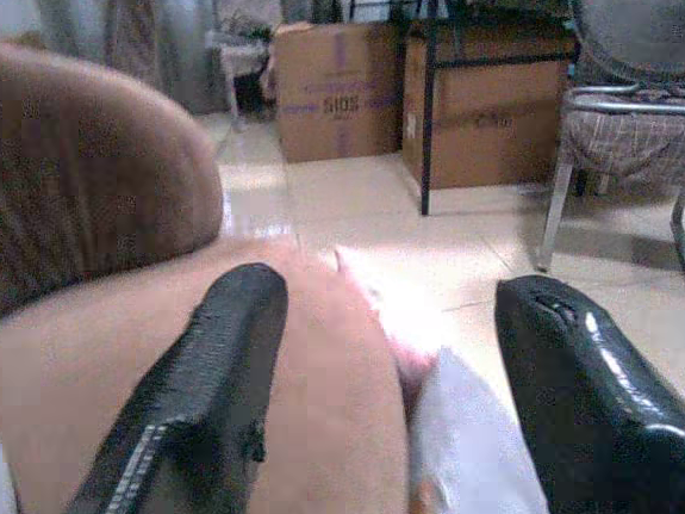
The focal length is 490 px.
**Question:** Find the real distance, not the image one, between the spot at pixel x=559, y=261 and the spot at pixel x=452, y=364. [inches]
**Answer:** 36.1 in

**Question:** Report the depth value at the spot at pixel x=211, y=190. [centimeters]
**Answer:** 72.5 cm

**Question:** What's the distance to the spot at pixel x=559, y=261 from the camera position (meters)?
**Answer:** 1.307 m

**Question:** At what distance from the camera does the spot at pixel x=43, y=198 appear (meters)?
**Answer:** 0.612 m

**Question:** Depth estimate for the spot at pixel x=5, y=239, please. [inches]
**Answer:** 23.8 in

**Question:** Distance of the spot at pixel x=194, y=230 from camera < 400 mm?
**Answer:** no

